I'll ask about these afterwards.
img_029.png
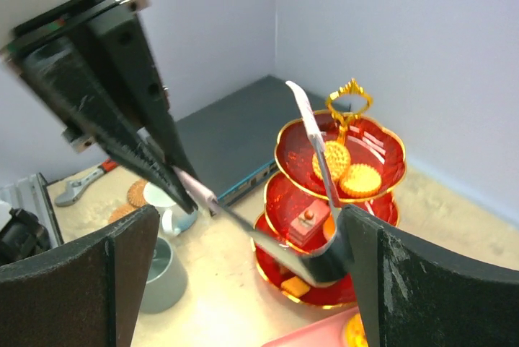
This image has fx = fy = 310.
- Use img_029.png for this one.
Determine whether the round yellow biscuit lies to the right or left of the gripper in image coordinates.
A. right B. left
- A.
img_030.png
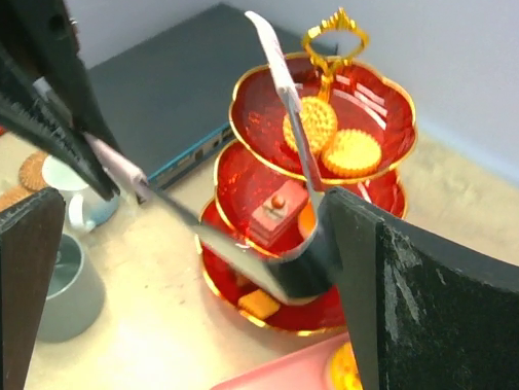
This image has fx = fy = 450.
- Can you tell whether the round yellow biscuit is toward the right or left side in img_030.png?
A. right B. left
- A.
